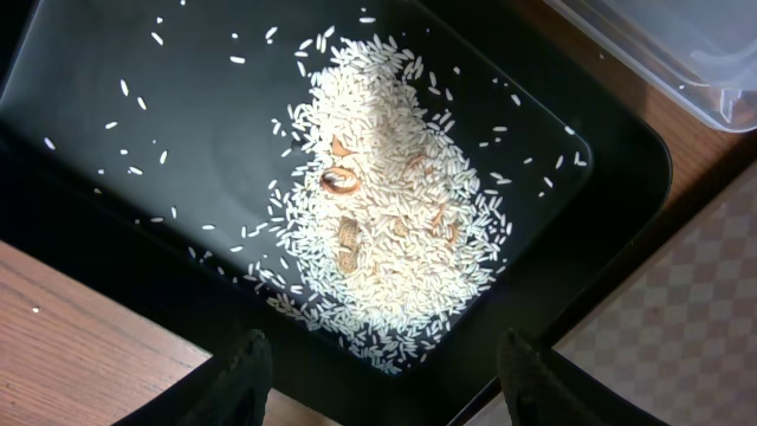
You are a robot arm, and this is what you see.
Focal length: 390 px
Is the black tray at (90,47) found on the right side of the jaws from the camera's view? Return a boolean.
false

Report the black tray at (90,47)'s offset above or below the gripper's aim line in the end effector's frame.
In the gripper's frame, the vertical correction needed to align with the black tray at (90,47) is 2.5 inches up.

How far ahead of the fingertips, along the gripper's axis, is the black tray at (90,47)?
To be level with the black tray at (90,47), the gripper must still advance 4.4 inches.

